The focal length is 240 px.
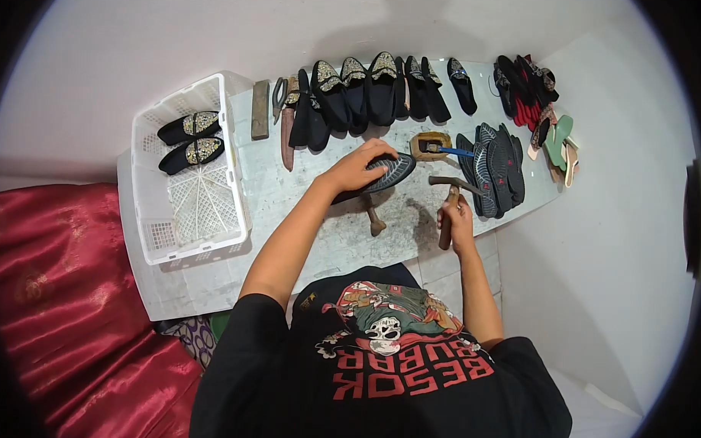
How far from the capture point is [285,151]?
66.4 centimetres

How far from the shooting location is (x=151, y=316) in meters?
0.611

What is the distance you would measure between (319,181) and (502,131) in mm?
734

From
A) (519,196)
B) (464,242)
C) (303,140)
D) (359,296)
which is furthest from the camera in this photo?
(519,196)

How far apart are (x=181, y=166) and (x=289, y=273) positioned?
585mm

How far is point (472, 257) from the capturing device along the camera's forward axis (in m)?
0.458

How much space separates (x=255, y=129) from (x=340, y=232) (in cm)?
40.7

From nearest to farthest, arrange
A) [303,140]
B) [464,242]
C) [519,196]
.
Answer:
[464,242]
[303,140]
[519,196]

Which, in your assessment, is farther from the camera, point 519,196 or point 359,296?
point 519,196

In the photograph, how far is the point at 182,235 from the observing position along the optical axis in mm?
635

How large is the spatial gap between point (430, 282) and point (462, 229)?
115.7 cm

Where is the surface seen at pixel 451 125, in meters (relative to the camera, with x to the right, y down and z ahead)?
(0.364, -0.333, 0.741)

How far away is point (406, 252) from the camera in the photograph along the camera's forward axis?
72.4 centimetres

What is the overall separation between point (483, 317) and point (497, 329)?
4.7cm

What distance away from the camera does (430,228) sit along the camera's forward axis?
0.742 m

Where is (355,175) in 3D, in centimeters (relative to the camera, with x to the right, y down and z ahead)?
(1.1, -8.8, 47.3)

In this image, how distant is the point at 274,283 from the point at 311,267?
33.4cm

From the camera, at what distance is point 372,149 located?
48.3cm

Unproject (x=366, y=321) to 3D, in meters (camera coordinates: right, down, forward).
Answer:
(0.025, 0.158, 0.338)

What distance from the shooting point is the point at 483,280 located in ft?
1.432

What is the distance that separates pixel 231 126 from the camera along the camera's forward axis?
0.642 m

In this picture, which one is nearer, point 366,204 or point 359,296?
point 359,296
